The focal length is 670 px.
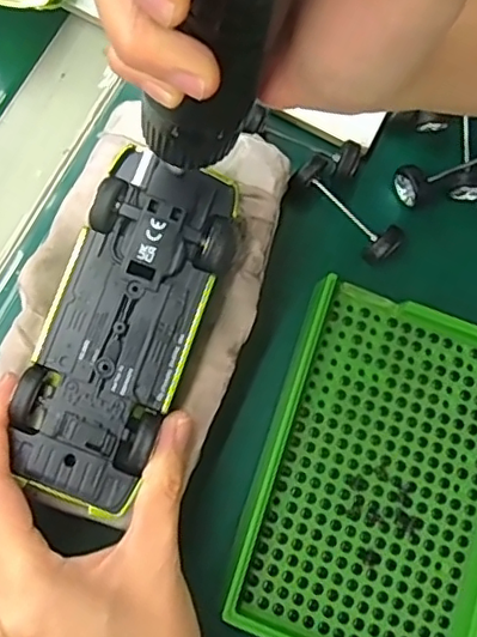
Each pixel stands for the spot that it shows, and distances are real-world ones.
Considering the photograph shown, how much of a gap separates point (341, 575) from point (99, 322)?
0.136 meters

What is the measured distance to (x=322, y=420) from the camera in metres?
0.290

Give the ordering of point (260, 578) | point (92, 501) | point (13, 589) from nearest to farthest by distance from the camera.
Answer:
1. point (13, 589)
2. point (92, 501)
3. point (260, 578)

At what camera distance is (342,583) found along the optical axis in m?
0.284

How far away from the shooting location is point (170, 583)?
243 mm

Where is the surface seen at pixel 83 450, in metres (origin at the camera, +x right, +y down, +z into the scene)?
(-0.055, 0.045, 0.240)

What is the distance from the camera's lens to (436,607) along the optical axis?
11.31 inches

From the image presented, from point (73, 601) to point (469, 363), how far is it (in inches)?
7.14

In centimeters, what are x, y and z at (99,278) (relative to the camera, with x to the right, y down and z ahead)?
(-5.1, -1.5, 24.4)

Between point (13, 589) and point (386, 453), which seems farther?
point (386, 453)

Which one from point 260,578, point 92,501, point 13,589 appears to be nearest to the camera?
point 13,589

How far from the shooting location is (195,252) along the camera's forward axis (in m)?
0.252

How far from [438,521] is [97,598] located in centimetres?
13.9

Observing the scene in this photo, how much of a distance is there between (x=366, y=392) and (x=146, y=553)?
111 mm

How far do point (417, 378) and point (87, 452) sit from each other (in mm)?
140

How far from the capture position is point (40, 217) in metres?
0.297

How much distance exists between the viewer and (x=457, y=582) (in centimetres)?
28.9

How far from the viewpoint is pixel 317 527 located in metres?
0.285

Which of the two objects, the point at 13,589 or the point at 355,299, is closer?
the point at 13,589

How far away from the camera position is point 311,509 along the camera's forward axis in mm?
285

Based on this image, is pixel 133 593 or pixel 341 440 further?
pixel 341 440

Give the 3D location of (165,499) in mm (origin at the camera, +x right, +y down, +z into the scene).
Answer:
(-26, 61, 243)

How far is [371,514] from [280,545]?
0.038 metres
